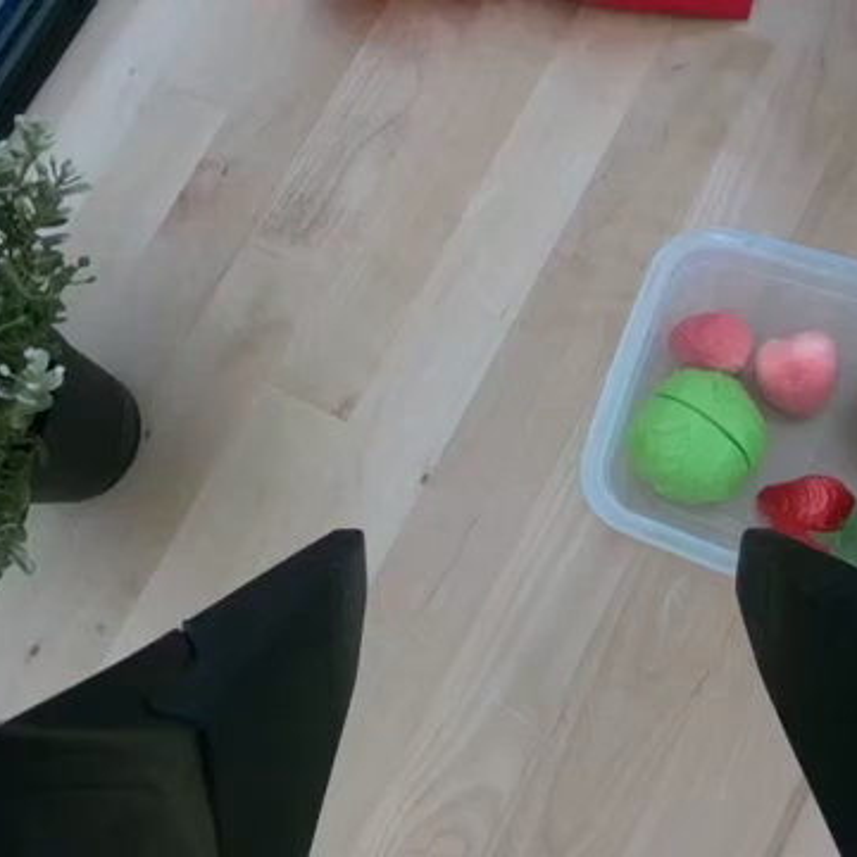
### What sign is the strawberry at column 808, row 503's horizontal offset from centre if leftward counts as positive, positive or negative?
negative

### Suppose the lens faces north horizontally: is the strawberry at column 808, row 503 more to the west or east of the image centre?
east

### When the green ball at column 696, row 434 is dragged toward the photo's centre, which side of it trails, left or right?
right

